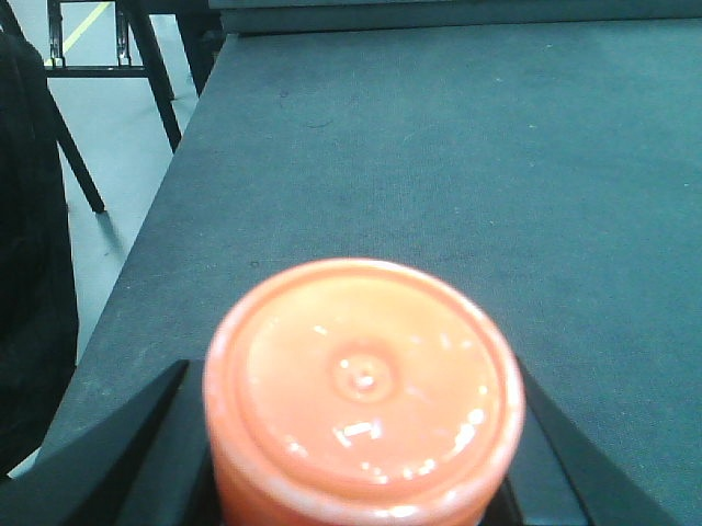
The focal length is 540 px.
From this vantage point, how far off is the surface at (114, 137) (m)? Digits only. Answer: 2.255
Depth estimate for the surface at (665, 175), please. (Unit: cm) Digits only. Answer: 55.8
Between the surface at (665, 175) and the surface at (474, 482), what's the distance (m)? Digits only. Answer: 0.592
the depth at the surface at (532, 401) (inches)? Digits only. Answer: 3.5
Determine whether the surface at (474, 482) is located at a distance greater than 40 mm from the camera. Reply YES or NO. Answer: YES
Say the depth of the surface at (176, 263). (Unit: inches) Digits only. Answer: 20.8
